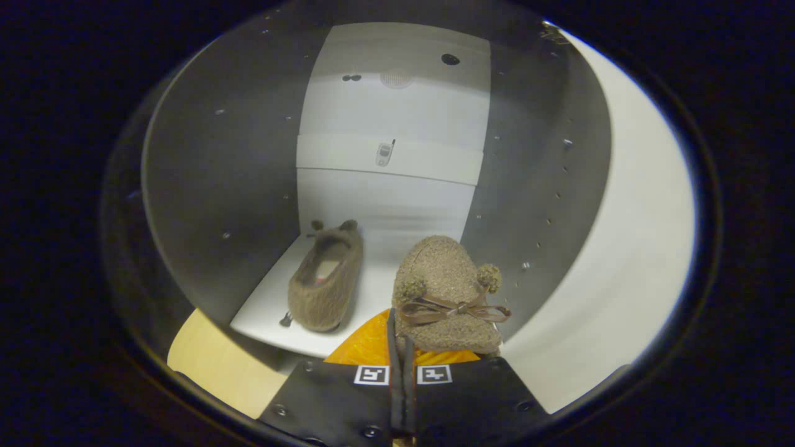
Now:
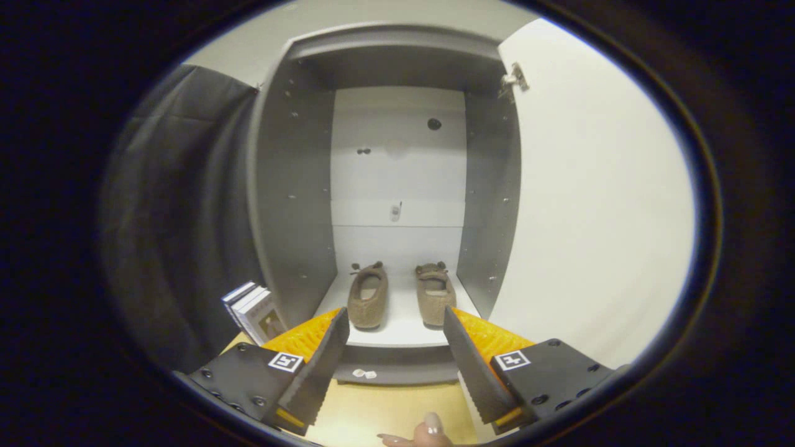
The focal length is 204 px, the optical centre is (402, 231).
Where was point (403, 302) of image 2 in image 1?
[381, 284]
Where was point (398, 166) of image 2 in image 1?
[396, 96]
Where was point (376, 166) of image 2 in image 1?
[366, 95]
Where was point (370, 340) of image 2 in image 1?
[321, 346]
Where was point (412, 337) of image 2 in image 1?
hidden
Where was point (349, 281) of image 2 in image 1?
[306, 247]
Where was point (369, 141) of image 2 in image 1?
[361, 68]
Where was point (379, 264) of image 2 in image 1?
[350, 225]
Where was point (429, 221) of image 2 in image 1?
[430, 173]
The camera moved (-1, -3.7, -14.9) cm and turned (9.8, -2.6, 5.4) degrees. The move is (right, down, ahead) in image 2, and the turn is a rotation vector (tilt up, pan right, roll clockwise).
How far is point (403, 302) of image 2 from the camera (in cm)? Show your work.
Same point in image 1: (381, 284)
Lens distortion: too large to triangulate
Depth ≈ 42.7 cm
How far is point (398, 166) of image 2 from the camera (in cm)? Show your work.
Same point in image 1: (396, 96)
Lens distortion: too large to triangulate
Depth ≈ 48.0 cm
